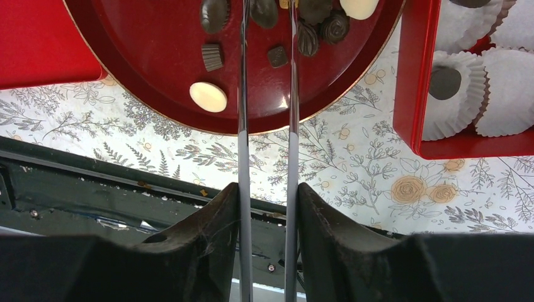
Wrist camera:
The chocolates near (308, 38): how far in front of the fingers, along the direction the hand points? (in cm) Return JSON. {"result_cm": 15.4}
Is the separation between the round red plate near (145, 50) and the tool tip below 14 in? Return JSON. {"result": true}
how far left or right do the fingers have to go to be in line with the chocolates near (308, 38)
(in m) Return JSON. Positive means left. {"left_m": -0.036}
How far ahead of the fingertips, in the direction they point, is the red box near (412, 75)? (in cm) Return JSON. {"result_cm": 11.7}
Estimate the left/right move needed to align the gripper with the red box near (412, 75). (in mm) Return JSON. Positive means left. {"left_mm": -123}
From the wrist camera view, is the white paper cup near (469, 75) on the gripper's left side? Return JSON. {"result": false}
